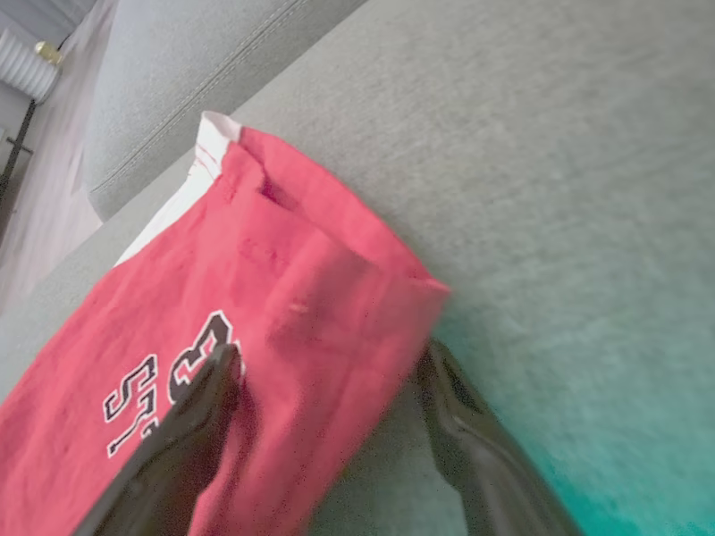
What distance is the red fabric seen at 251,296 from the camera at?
0.120 m
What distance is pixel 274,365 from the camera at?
0.090 m
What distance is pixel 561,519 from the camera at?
0.061 m
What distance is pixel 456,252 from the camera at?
0.109 m
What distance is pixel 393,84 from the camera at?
0.159 m
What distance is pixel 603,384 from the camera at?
0.079 m
